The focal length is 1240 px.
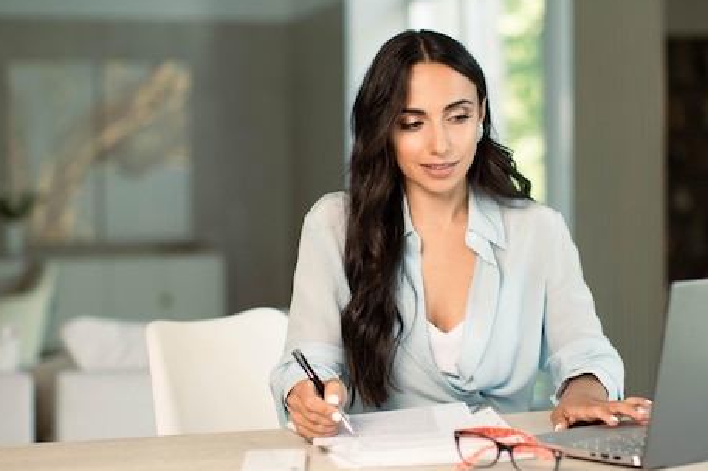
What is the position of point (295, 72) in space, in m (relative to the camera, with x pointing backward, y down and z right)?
(-10.46, -1.37, -0.49)

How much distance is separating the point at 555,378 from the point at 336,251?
1.50 ft

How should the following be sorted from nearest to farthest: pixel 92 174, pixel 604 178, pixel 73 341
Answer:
pixel 73 341 → pixel 604 178 → pixel 92 174

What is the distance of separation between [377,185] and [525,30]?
5.35 meters

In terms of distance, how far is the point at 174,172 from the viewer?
10.3 m

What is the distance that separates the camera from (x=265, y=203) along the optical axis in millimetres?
10513

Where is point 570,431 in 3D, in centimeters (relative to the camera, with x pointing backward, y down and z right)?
(-180, 29, 32)

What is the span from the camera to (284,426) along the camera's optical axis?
7.02ft

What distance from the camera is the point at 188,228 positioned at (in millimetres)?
10373

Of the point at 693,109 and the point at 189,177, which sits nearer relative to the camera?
the point at 693,109

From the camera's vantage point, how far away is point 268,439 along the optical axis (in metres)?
1.85

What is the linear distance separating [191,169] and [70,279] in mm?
1453

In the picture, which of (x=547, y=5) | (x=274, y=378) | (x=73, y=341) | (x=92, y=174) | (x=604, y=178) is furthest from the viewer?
(x=92, y=174)

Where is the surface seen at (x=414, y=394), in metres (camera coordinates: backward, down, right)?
(-2.23, 0.29, 0.11)

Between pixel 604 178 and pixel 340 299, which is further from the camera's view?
pixel 604 178

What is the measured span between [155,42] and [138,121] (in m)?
0.67

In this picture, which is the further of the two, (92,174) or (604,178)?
(92,174)

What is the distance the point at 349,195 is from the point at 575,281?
0.45m

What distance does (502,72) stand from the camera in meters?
7.85

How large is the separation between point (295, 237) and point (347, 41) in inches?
79.1

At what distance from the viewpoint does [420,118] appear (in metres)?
2.19

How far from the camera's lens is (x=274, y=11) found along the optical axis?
1042 centimetres

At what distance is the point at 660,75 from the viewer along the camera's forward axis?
532cm
